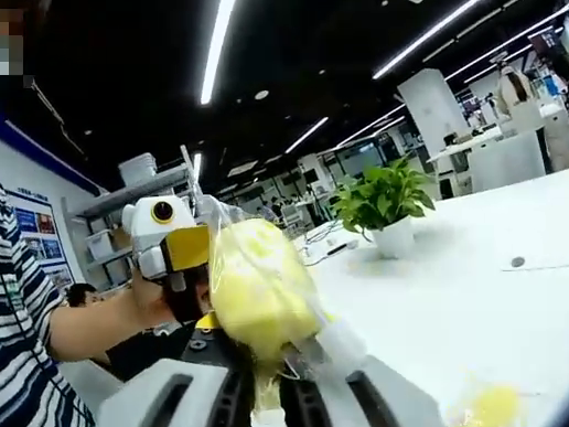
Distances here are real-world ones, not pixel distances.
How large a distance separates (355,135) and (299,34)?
11.142ft

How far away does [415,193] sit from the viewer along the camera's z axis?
0.658 metres

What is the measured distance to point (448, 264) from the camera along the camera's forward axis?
0.500m

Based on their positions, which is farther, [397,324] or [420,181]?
[420,181]

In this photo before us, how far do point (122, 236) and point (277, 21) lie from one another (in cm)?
277.2

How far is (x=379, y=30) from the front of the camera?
2287 mm

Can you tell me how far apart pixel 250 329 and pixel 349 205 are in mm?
703

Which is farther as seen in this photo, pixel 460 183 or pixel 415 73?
pixel 415 73

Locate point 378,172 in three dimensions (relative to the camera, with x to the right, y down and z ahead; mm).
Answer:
(289, -121, 662)

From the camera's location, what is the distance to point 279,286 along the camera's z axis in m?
0.081

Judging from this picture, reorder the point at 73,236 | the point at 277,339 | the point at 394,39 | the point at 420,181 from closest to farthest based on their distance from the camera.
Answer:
the point at 277,339, the point at 420,181, the point at 73,236, the point at 394,39

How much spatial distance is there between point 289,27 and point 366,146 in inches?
136.98

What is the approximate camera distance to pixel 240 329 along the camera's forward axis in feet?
0.244

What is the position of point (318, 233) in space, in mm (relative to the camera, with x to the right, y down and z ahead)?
(246, 145, 1685)

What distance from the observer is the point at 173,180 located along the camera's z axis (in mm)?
2318

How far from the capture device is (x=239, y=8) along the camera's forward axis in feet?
4.842

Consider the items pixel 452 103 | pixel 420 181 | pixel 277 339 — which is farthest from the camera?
pixel 452 103

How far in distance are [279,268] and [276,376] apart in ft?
0.149

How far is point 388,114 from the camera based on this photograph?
4.780m

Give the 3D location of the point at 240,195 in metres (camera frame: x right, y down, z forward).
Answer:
(-1.004, -0.407, 5.296)

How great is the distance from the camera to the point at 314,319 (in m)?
0.074

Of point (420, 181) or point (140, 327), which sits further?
point (420, 181)

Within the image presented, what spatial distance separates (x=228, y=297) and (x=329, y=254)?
1.051 m
